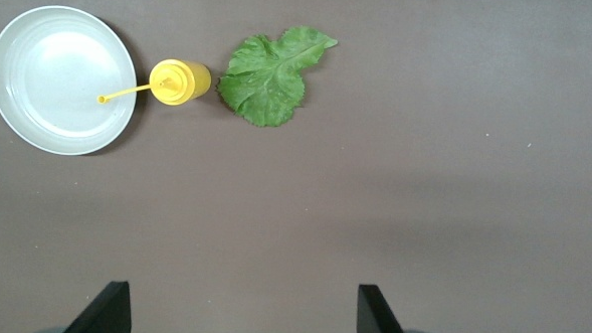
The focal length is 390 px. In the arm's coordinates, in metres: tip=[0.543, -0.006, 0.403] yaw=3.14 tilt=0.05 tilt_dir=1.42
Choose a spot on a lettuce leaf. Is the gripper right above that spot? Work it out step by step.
Lettuce leaf: pixel (262, 87)
Going straight down, the gripper lands at: (264, 146)
Gap right in the picture ~ -0.001 m
Gap up in the picture ~ 0.086 m
Picture right, in the arm's axes = (cos(yaw), sin(yaw)) = (cos(3.14), sin(3.14)) = (-1.000, 0.002)
Picture up, in the arm's axes = (-sin(yaw), cos(yaw)) = (-0.002, -1.000)
Move = gap right * picture right + gap up * picture up = -0.001 * (-1.000, 0.002) + 0.086 * (-0.002, -1.000) = (0.001, -0.086) m
New position = tip + move = (0.543, -0.006) + (0.001, -0.086) = (0.544, -0.092) m
Distance to move = sqrt(0.001**2 + (-0.086)**2) = 0.086 m
Lined up (within 0.02 m)? 0.086 >= 0.02, so no
